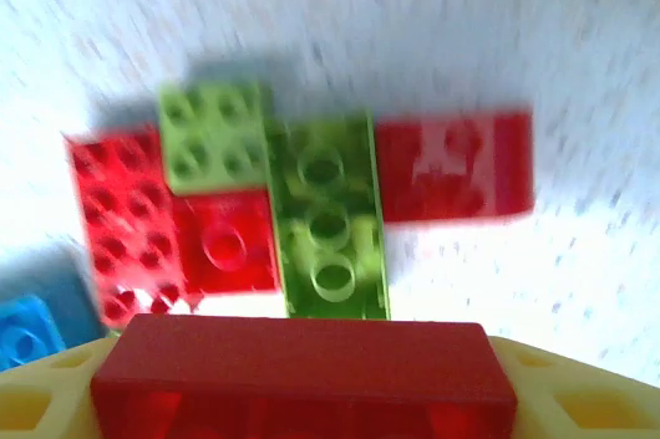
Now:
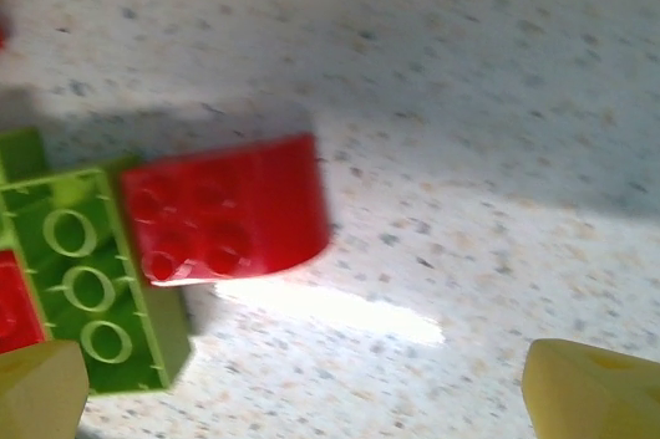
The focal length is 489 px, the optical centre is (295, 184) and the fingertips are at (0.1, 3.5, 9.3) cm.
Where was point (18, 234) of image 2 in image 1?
[272, 172]
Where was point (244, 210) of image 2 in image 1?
[485, 161]
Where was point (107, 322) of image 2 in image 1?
[340, 260]
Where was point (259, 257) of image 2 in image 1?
[492, 203]
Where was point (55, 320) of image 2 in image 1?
[289, 255]
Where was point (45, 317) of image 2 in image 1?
[281, 252]
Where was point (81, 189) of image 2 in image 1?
[337, 135]
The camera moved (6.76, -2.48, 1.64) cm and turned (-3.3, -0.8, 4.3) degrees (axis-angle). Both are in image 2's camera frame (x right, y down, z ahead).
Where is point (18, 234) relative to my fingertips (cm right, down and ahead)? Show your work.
In image 1: (272, 172)
Lens distortion: small
Without the rotation = (272, 172) rotated by (3.3, 0.8, -4.3) degrees = (277, 145)
Parallax in x = 277 - 18 = 259 px
Pixels from centre = 277 - 295 = -18 px
Depth = (focal length · move right - pixels from centre · move ahead) / parallax = (489 · 6.76 - (-18) · 1.64) / 259 = (3305.64 - (-29.52)) / 259 = 3335.16 / 259 = 12.9 cm
Right of the camera = (x - centre x) · depth / focal length = (18 - 295) · 12.9 / 489 = -7.3 cm
Down from the camera = (y - centre y) · depth / focal length = (234 - 184) · 12.9 / 489 = 1.3 cm
Offset = (right, down, depth) - fingertips = (-7.3, 1.3, 12.9) - (0.1, 3.5, 9.3) = (-7.4, -2.2, 3.6) cm
Would the fingertips close on that exact spot? no
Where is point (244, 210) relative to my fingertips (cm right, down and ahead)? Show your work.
In image 1: (485, 161)
Lens distortion: small
Without the rotation = (485, 161) rotated by (3.3, 0.8, -4.3) degrees = (491, 118)
Parallax in x = 491 - 244 = 247 px
Pixels from centre = 491 - 295 = 196 px
Depth = (focal length · move right - pixels from centre · move ahead) / parallax = (489 · 6.76 - 196 · 1.64) / 247 = (3305.64 - 321.44) / 247 = 2984.2 / 247 = 12.1 cm
Right of the camera = (x - centre x) · depth / focal length = (244 - 295) · 12.1 / 489 = -1.3 cm
Down from the camera = (y - centre y) · depth / focal length = (210 - 184) · 12.1 / 489 = 0.6 cm
Offset = (right, down, depth) - fingertips = (-1.3, 0.6, 12.1) - (0.1, 3.5, 9.3) = (-1.4, -2.9, 2.8) cm
Would the fingertips close on that exact spot? no
